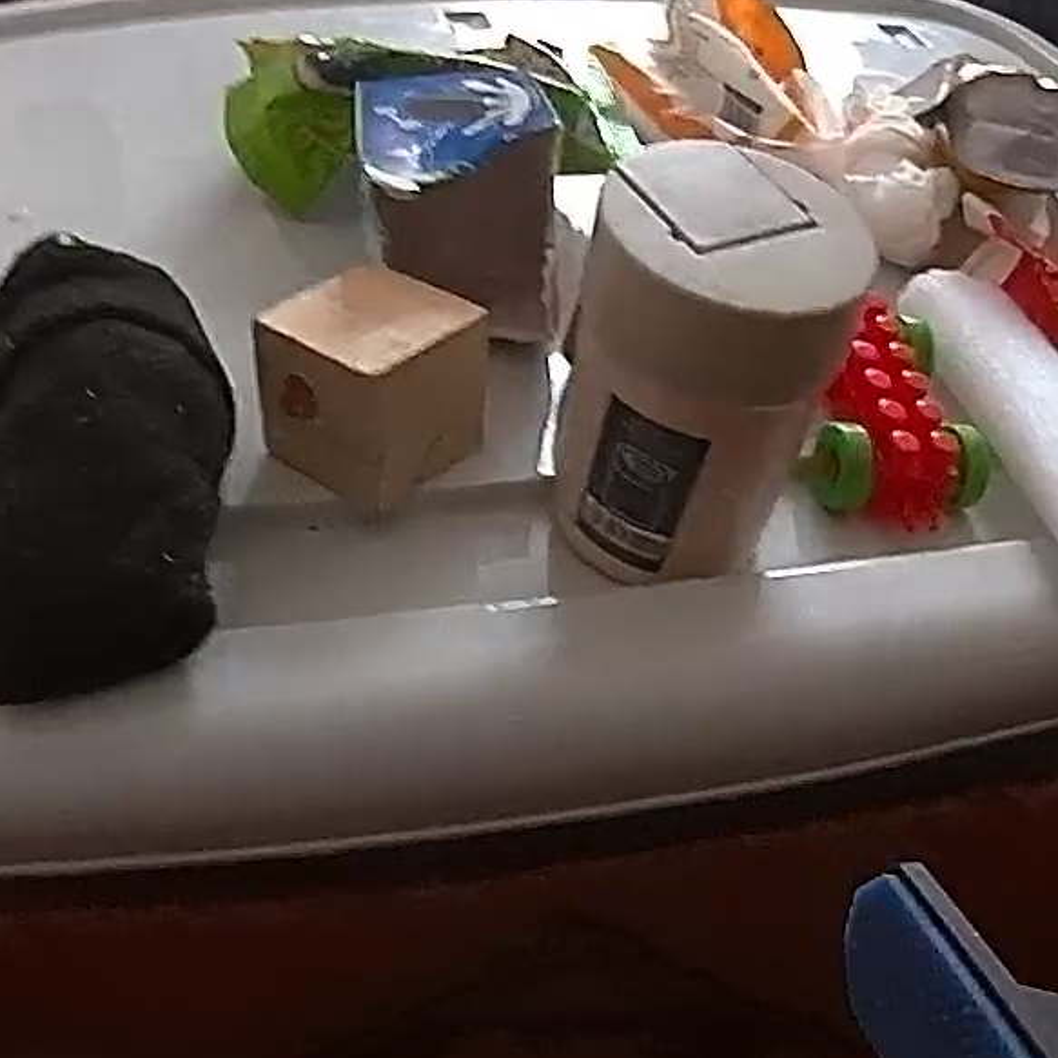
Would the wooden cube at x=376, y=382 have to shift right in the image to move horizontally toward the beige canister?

Yes

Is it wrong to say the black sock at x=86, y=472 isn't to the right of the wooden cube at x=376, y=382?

No

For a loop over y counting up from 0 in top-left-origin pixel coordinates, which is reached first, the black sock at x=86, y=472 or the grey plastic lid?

The black sock

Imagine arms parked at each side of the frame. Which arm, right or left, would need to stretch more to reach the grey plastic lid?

Right

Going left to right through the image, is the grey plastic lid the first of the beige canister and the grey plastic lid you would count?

Yes

